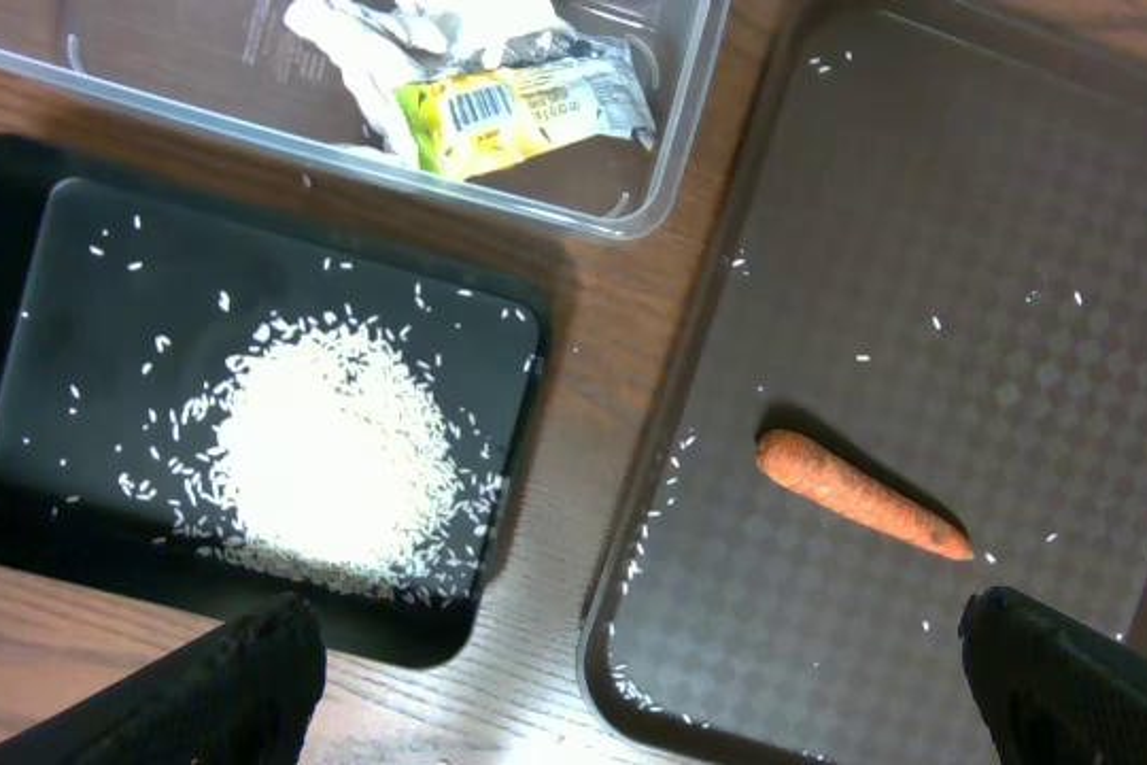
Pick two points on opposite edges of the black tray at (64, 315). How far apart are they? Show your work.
Actual size: about 19.1 cm
Edges: (165, 603), (263, 213)
Size in pixels = sqrt((263 - 165)^2 + (603 - 213)^2) = 402 px
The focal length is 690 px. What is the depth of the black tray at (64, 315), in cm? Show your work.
Depth = focal length * actual size / size in pixels = 690 * 19.1 / 402 = 32.8 cm
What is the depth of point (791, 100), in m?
0.351
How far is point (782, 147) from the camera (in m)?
0.352
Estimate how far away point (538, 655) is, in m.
0.362
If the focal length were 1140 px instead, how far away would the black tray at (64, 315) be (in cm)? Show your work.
Depth = focal length * actual size / size in pixels = 1140 * 19.1 / 402 = 54.2 cm
